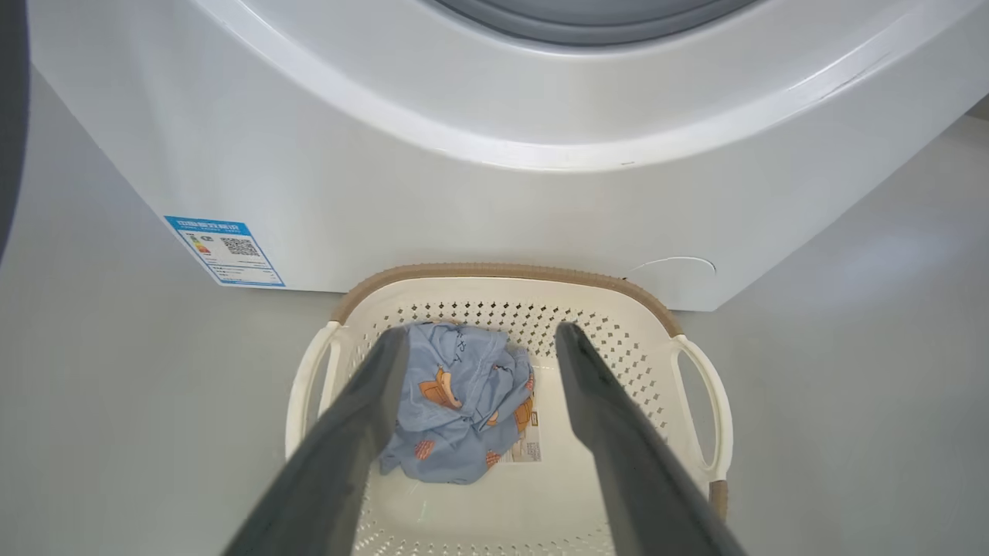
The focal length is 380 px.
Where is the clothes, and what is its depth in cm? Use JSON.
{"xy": [456, 416], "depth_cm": 32.7}
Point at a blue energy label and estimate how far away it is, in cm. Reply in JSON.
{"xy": [224, 252], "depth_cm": 32.9}
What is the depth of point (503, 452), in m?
0.353
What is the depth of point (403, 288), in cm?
31.1
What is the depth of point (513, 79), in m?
0.221
